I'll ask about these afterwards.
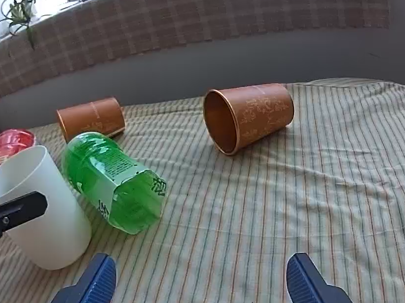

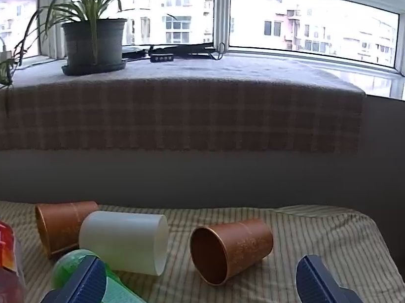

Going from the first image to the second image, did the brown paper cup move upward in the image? No.
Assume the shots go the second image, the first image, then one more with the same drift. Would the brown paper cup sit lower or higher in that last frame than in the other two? Higher.
